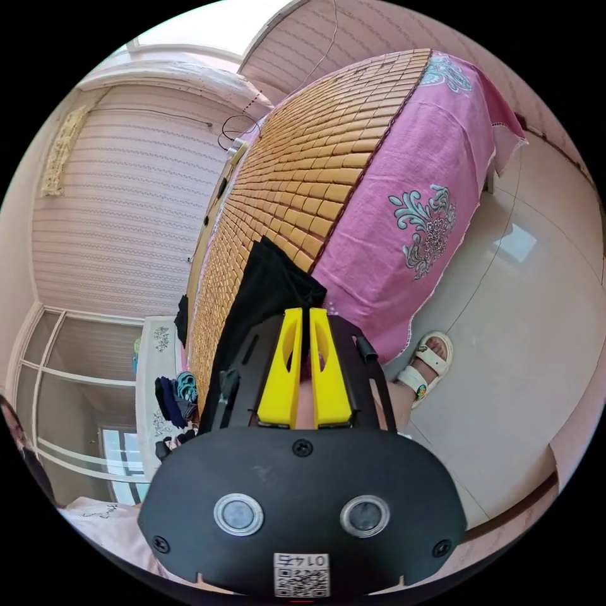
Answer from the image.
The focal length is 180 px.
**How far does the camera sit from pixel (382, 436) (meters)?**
0.045 metres.

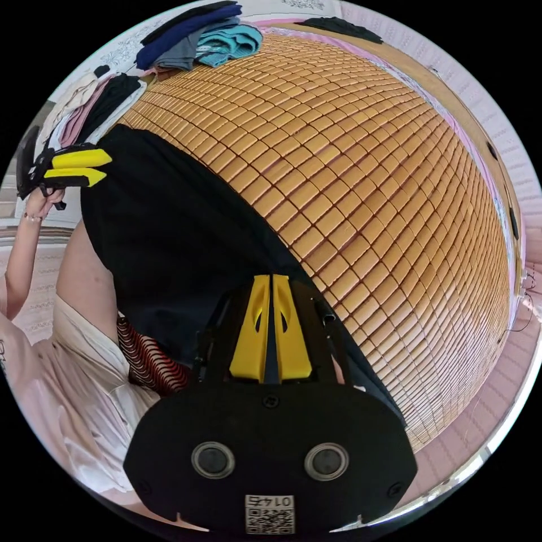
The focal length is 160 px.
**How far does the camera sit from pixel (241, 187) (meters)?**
0.207 metres.

